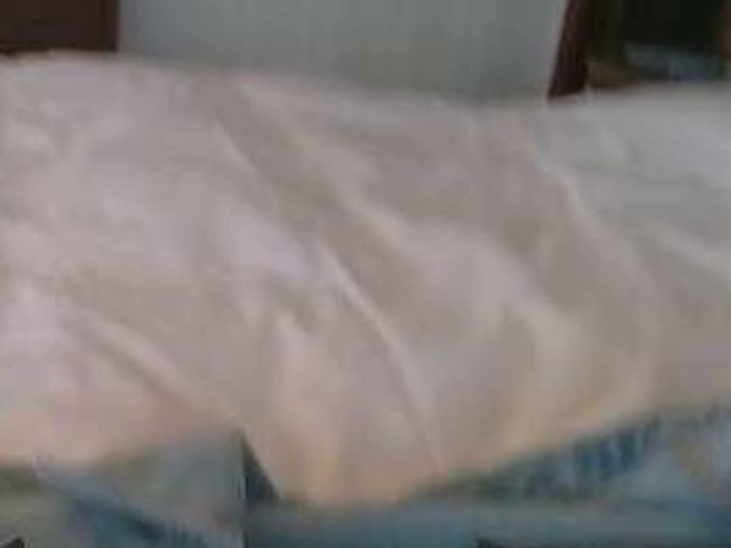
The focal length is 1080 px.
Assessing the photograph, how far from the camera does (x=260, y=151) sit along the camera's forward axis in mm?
1076

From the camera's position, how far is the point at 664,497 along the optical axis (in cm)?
45.5

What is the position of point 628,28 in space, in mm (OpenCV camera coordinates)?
(852, -810, 3777)

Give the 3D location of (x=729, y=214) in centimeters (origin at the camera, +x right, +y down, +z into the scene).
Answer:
(35.5, -5.8, 114.2)

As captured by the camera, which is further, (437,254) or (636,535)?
(437,254)

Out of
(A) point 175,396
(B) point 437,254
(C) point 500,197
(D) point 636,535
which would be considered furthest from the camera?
(C) point 500,197

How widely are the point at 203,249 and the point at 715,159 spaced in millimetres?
818

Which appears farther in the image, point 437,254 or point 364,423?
point 437,254

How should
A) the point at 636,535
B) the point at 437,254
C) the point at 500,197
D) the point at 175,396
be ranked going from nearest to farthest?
the point at 636,535 < the point at 175,396 < the point at 437,254 < the point at 500,197

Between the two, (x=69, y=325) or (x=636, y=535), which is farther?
(x=69, y=325)

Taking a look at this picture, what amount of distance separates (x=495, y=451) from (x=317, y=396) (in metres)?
0.10

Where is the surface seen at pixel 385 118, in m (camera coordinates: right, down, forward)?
(0.022, -0.196, 1.391)

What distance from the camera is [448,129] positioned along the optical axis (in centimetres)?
142.4

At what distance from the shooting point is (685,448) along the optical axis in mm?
468

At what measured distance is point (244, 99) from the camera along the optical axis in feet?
4.47

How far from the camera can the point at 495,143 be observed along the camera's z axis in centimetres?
140.0

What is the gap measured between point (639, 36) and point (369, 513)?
3600mm

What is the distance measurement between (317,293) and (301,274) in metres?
0.04

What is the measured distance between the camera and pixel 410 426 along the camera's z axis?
0.58 meters

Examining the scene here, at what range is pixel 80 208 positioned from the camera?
0.82 m

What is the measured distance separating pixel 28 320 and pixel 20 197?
0.30 metres

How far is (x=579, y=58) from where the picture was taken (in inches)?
148.77

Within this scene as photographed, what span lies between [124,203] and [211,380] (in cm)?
31.0
